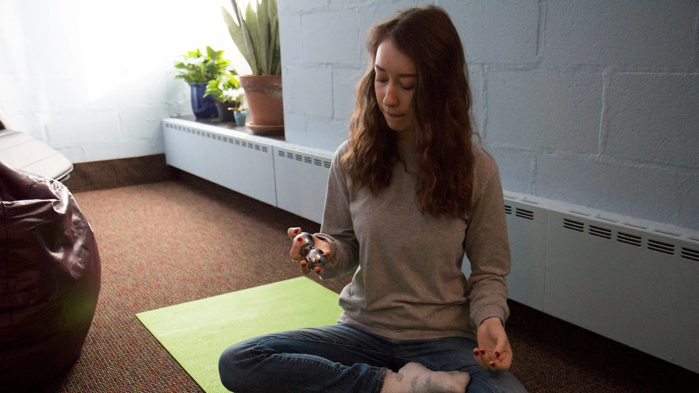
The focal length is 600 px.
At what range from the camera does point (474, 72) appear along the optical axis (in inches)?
75.4

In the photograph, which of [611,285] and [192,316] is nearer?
[611,285]

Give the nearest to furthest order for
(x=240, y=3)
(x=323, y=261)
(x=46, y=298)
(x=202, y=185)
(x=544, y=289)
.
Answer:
(x=323, y=261), (x=46, y=298), (x=544, y=289), (x=240, y=3), (x=202, y=185)

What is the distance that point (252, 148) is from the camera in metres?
3.10

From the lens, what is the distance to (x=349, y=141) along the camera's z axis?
53.8 inches

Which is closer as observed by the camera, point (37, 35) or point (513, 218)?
point (513, 218)

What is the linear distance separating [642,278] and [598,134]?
0.39 metres

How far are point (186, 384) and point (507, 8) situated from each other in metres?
1.38

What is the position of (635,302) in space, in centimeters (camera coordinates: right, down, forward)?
(72, 27, 151)

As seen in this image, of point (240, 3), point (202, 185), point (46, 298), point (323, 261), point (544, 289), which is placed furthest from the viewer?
point (202, 185)

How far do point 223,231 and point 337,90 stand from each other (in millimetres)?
940

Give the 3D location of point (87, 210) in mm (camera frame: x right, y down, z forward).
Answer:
(-1476, 81, 3402)

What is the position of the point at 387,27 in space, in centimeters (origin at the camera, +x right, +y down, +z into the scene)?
(8, -34, 121)

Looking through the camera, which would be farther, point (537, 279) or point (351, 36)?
point (351, 36)

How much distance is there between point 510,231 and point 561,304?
0.25 meters

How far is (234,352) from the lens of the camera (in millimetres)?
1214

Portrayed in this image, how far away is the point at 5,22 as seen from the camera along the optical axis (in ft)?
11.3

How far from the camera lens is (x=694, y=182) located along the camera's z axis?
146 centimetres

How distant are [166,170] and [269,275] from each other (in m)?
2.10

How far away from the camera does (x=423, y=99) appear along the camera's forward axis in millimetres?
1172

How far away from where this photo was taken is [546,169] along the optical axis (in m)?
1.77

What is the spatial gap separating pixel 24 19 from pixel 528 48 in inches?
120

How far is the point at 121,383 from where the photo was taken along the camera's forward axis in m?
1.60
